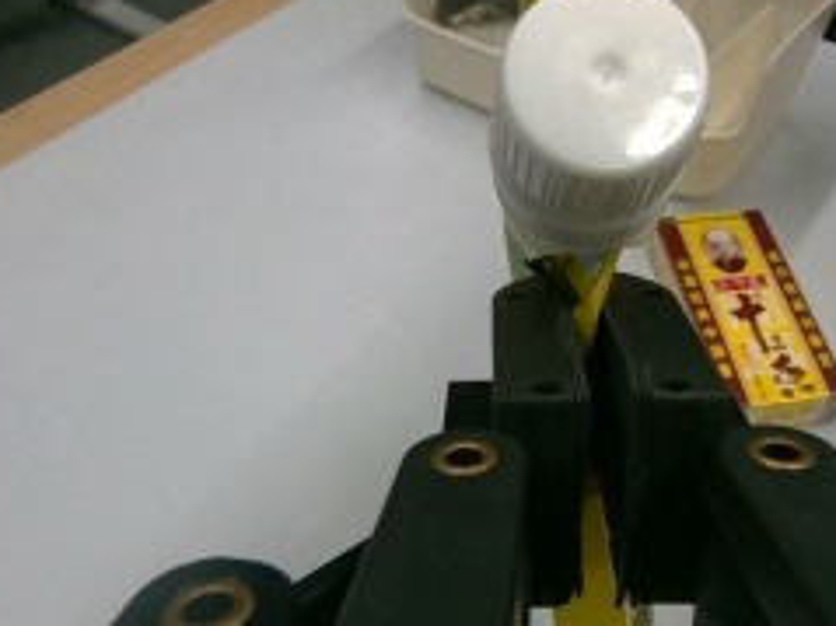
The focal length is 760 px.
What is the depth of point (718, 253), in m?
0.38
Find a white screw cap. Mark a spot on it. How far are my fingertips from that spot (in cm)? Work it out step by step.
Where the fingertips would meet: pixel (561, 342), depth ≈ 10.8 cm
White screw cap: pixel (603, 92), depth ≈ 9.0 cm
Ahead = object depth - fingertip depth = 9.0 - 10.8 = -1.8 cm
Right of the fingertips ≈ 0.4 cm
Down from the fingertips ≈ -2.9 cm
Total distance = √(ahead² + right² + down²) = √((-1.8)² + 0.4² + (-2.9)²) = 3.4 cm
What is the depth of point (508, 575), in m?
0.06
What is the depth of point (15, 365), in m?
0.34
